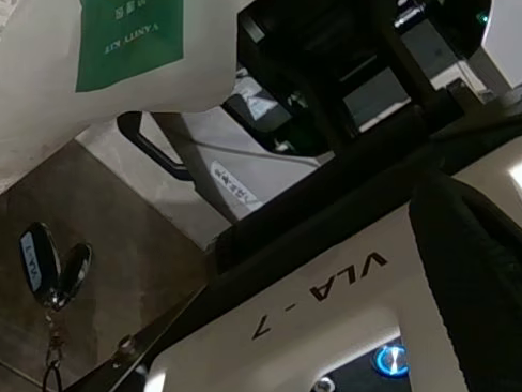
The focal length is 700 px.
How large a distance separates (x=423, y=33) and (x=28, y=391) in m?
0.695

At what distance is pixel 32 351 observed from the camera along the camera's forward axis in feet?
2.755

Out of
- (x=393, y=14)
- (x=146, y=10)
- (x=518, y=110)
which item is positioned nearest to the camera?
(x=146, y=10)

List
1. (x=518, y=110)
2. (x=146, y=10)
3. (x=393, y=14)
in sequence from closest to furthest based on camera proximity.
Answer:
(x=146, y=10), (x=518, y=110), (x=393, y=14)

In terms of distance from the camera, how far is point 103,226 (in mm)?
1251

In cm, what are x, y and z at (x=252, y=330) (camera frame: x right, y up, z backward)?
(-0.5, -5.5, -28.6)

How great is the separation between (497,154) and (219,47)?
0.449ft

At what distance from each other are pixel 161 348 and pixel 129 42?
0.209m

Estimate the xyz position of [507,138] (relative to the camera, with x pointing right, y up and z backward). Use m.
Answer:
(0.088, 0.021, -0.283)

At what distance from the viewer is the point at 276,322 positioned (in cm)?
27.8

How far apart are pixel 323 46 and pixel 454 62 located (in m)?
0.221

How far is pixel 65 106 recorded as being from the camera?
0.179m

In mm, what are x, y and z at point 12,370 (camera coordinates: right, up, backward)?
(-294, -208, -780)

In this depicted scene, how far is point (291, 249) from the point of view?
1.047 feet

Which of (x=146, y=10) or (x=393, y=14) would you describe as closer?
(x=146, y=10)

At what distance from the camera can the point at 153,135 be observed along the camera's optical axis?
104.1 cm

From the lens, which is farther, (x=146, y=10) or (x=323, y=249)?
(x=323, y=249)

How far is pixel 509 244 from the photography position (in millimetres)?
111

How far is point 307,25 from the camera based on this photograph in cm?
89.6

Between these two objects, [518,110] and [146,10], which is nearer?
[146,10]

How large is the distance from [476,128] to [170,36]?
0.170 m

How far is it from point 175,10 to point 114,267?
1.097 meters

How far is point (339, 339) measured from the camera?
254mm
